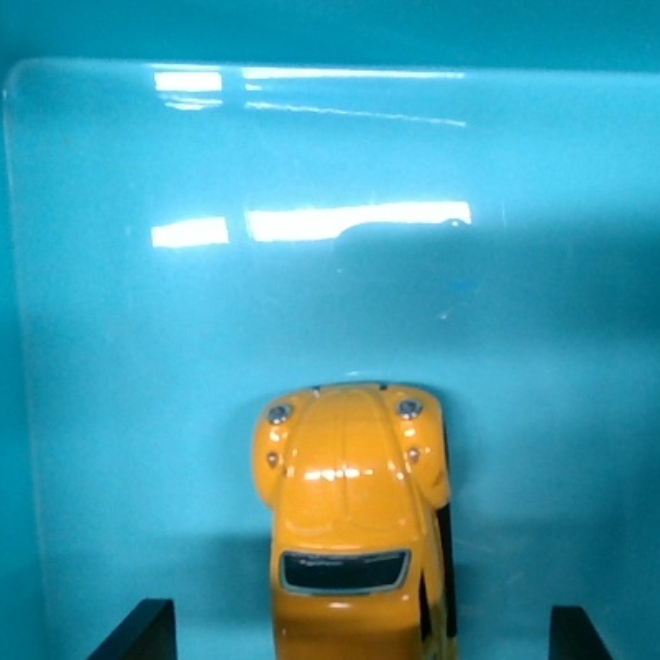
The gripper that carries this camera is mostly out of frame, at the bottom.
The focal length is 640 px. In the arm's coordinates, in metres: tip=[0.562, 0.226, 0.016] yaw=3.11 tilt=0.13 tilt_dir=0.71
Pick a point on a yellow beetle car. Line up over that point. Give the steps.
Yellow beetle car: at (357, 575)
Spot straight below the gripper: (364, 641)
Error right in the image ≈ 0.001 m
Error up in the image ≈ 0.024 m
Image right, in the arm's axes = (cos(yaw), sin(yaw)) = (cos(3.11), sin(3.11)) = (-1.000, 0.032)
Image up, in the arm's axes = (-sin(yaw), cos(yaw)) = (-0.032, -1.000)
Move = error right × image right + error up × image up = 0.001 × (-1.000, 0.032) + 0.024 × (-0.032, -1.000) = (-0.002, -0.024) m
Target = tip + move = (0.562, 0.226) + (-0.002, -0.024) = (0.560, 0.202) m
Length of the move = √((-0.002)² + (-0.024)²) = 0.024 m
Already lined up (within 0.02 m)? 0.024 ≥ 0.02, so no
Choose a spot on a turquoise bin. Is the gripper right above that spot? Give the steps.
Turquoise bin: at (646, 294)
Spot straight below the gripper: (364, 641)
Error right in the image ≈ 0.070 m
Error up in the image ≈ 0.086 m
Image right, in the arm's axes = (cos(yaw), sin(yaw)) = (cos(3.11), sin(3.11)) = (-1.000, 0.032)
Image up, in the arm's axes = (-sin(yaw), cos(yaw)) = (-0.032, -1.000)
Move = error right × image right + error up × image up = 0.070 × (-1.000, 0.032) + 0.086 × (-0.032, -1.000) = (-0.073, -0.084) m
Target = tip + move = (0.562, 0.226) + (-0.073, -0.084) = (0.489, 0.142) m
Length of the move = √((-0.073)² + (-0.084)²) = 0.111 m
Lined up (within 0.02 m)? 0.111 ≥ 0.02, so no
